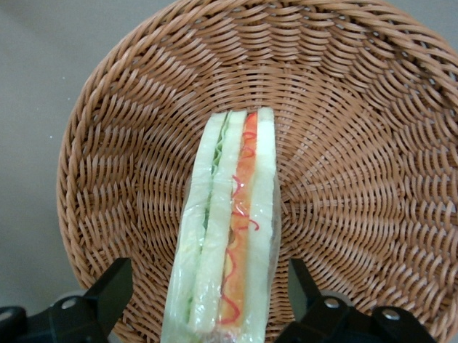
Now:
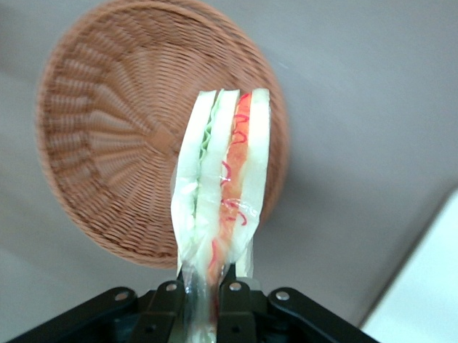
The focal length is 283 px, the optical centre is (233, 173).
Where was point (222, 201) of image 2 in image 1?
moved
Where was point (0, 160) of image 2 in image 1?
out of view
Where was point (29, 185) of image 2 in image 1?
[10, 199]
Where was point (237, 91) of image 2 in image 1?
moved
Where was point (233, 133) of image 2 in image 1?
moved
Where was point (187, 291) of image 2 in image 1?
on the gripper
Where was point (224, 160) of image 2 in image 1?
moved
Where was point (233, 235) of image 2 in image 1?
moved
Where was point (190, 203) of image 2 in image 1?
moved
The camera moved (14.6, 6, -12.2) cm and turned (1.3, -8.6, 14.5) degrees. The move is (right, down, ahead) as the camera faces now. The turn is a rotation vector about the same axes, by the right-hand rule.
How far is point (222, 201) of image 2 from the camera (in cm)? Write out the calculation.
Match in image 1: it moved, so can't triangulate
Depth ≈ 14.1 cm
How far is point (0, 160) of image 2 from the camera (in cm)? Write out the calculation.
Match in image 1: out of view, so can't triangulate
Depth ≈ 41.7 cm
